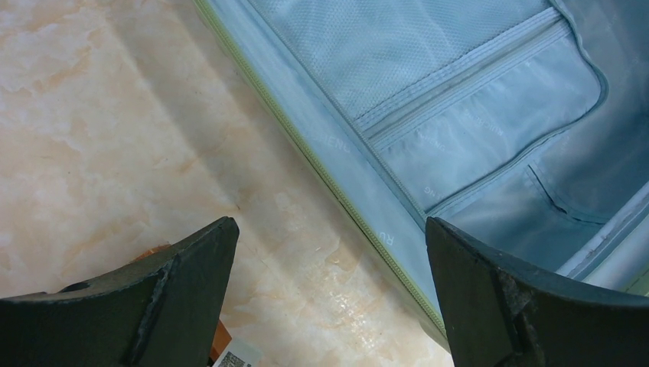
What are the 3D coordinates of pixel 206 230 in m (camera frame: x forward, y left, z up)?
(0.125, 0.047, -0.018)

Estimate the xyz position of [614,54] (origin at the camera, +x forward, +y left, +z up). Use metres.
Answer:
(0.372, -0.324, 0.147)

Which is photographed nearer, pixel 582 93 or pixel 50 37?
pixel 50 37

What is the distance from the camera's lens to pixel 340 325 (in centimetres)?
30.9

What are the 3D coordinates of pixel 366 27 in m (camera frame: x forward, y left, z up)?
(0.329, -0.037, 0.156)

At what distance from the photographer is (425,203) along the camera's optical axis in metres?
0.328

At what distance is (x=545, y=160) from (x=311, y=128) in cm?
28.0

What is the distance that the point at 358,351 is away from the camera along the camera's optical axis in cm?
30.9

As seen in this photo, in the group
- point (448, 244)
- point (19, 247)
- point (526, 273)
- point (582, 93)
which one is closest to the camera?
point (526, 273)

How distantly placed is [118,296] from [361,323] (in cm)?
27.8

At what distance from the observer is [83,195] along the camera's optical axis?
0.929ft

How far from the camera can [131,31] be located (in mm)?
302

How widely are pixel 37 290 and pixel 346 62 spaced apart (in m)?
0.336

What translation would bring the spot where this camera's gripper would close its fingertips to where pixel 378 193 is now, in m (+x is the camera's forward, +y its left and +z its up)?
(0.069, -0.032, 0.013)

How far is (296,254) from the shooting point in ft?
1.011

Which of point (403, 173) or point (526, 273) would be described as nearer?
point (526, 273)

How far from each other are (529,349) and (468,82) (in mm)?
320

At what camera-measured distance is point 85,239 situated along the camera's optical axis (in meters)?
0.280

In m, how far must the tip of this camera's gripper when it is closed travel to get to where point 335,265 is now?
0.174

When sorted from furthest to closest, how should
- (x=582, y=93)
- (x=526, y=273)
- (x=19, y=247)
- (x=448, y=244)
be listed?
(x=582, y=93)
(x=19, y=247)
(x=448, y=244)
(x=526, y=273)

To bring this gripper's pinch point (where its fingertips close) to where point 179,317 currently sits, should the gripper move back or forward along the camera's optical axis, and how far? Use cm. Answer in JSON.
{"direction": "back", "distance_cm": 5.6}

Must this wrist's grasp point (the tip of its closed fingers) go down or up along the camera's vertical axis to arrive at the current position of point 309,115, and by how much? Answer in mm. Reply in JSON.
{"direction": "up", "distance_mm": 64}

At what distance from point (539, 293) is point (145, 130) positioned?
318mm

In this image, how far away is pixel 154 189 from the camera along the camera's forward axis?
0.962ft

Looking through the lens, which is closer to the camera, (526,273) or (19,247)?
(526,273)

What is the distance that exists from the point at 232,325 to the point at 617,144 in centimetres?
45.1

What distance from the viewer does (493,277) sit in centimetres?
8.7
